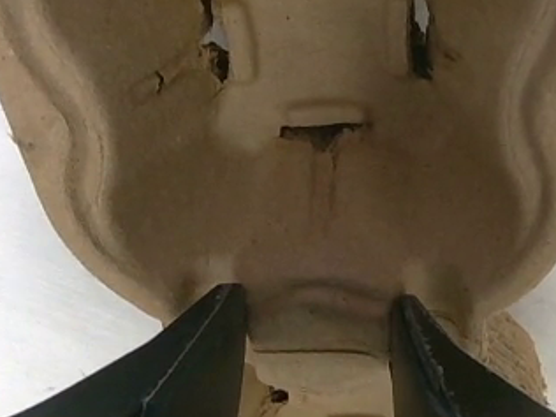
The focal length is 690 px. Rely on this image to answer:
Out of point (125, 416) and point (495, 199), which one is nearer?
point (125, 416)

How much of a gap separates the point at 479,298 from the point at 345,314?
0.03m

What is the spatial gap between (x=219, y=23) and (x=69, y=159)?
46 mm

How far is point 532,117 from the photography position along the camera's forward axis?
11.5 centimetres

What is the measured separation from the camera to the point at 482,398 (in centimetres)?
8.5

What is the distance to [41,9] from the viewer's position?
0.397 ft

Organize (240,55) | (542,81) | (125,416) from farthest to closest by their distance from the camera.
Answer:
(240,55) → (542,81) → (125,416)

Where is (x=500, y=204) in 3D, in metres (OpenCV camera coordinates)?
(0.043, -0.001, 0.130)

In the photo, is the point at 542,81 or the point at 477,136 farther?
the point at 477,136

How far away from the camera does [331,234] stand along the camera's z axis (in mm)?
151

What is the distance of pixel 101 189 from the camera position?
0.14m

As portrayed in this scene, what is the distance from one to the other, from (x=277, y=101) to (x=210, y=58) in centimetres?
1.8

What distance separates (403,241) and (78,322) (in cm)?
15.0

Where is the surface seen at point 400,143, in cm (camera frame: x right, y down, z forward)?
(2.8, -1.5, 15.6)

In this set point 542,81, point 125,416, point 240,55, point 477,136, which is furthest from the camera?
point 240,55

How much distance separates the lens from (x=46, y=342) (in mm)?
263

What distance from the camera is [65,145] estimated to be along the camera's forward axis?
13.3 cm

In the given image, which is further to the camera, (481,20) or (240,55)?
(240,55)

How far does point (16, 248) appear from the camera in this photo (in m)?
0.24

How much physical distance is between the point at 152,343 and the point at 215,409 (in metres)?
0.02

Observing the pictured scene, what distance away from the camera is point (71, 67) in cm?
12.7

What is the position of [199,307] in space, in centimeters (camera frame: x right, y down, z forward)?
(-1.4, 1.8, 13.1)
